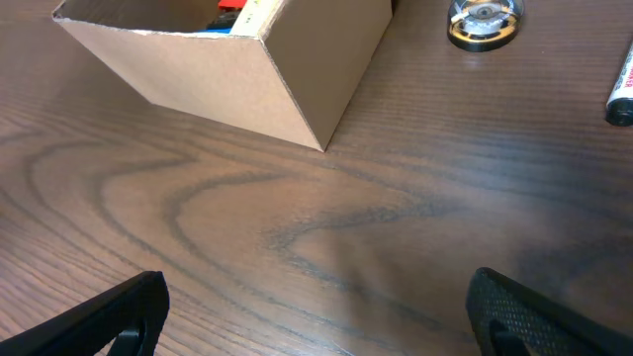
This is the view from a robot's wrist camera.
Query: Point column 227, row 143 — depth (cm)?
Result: 25.3 cm.
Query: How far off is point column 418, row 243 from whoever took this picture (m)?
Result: Maybe 0.177 m.
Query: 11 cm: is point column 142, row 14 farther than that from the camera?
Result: yep
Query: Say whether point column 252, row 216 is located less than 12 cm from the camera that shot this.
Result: nope
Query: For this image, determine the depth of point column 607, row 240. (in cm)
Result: 15.1 cm.
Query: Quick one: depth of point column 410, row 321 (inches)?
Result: Point column 410, row 321 sits about 6.3 in away.
